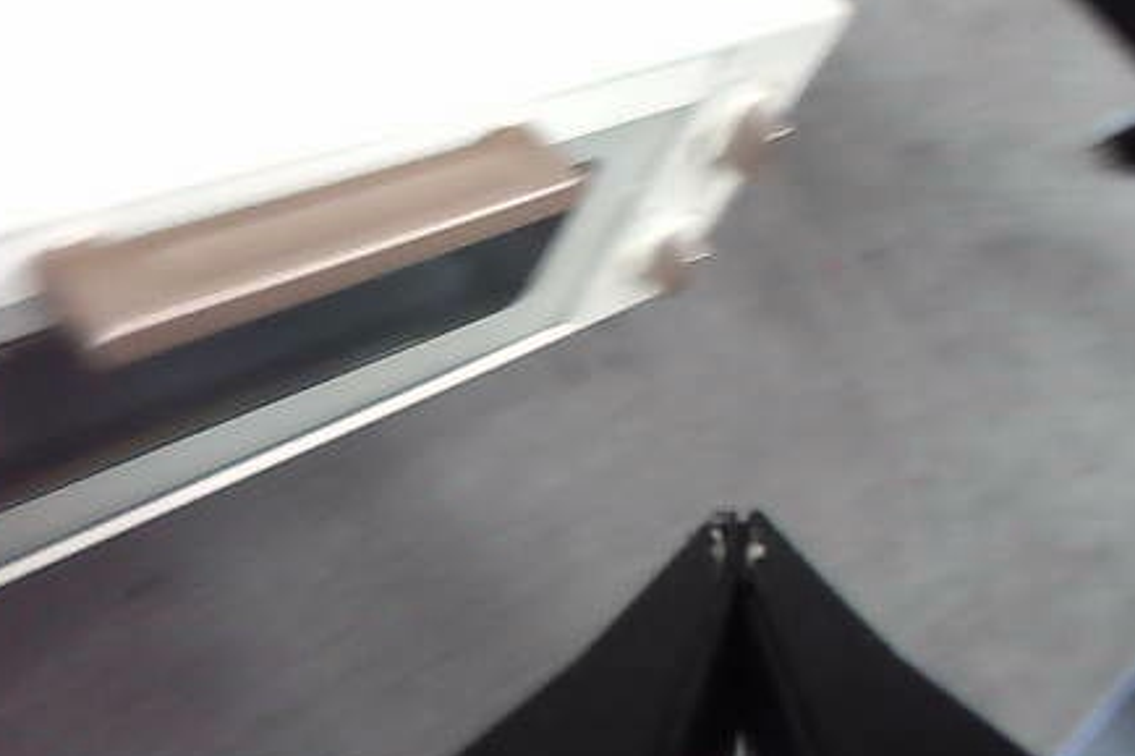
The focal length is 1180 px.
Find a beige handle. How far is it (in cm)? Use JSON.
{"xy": [155, 291], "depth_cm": 24.9}
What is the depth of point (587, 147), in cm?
37.1
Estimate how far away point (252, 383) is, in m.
0.36
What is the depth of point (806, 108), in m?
0.74
